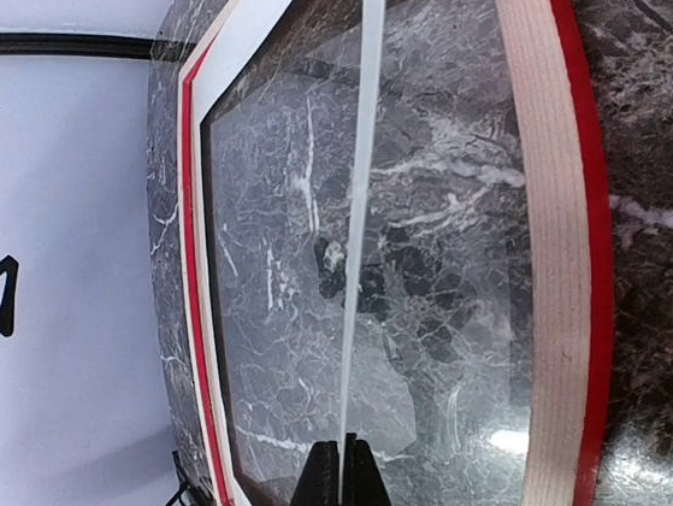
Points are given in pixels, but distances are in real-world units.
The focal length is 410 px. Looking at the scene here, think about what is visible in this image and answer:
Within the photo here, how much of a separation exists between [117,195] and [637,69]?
68.9 cm

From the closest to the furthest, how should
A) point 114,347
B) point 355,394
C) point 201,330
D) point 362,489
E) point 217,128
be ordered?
1. point 362,489
2. point 355,394
3. point 217,128
4. point 201,330
5. point 114,347

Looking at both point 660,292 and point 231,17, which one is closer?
point 660,292

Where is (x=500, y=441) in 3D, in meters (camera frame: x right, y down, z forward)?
(0.055, 0.064, 0.122)

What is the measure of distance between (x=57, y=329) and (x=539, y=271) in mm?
671

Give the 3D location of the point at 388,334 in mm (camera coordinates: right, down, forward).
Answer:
(21, 33, 167)

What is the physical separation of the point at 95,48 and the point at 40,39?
4.09 inches

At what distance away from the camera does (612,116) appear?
8.7cm

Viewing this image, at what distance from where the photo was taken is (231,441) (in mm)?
345

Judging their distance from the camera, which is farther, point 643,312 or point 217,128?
point 217,128

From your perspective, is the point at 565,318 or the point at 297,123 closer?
the point at 565,318

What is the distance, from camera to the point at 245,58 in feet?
0.87

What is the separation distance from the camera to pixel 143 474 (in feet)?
1.95

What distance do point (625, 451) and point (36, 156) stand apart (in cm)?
74.5

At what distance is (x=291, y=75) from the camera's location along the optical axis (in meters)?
0.22

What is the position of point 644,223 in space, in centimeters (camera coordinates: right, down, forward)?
(7.7, -0.7, 8.3)

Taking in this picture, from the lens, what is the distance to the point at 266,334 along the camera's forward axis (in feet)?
0.85

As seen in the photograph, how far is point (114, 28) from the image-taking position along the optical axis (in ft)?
1.81

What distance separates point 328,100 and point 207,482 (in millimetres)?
478

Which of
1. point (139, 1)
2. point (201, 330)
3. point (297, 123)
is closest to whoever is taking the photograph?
point (297, 123)

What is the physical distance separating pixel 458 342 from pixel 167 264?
0.44 m

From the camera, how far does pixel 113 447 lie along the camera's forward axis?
1.866 feet

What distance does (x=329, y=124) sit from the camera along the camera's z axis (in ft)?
0.62
